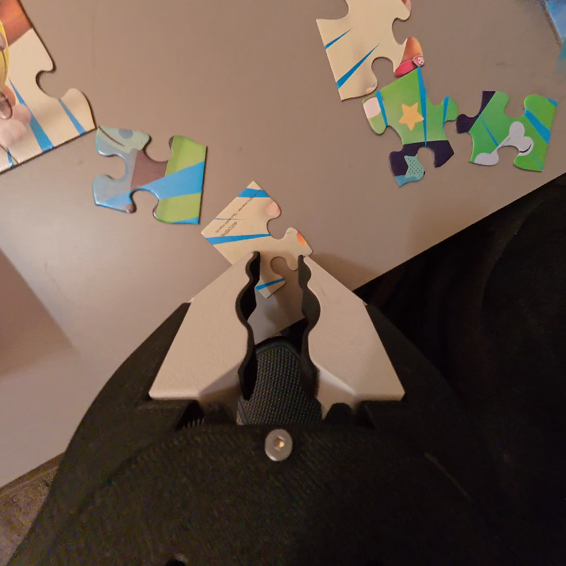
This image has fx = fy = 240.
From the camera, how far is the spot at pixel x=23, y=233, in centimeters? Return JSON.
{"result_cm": 13.6}
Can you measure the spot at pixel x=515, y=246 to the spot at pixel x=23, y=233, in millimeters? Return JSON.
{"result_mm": 318}
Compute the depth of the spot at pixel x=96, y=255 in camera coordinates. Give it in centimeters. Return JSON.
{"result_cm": 14.2}
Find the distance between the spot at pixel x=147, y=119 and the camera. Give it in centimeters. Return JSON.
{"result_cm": 13.5}
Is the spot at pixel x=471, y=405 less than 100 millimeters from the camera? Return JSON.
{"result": false}
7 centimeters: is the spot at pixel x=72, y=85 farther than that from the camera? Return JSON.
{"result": true}
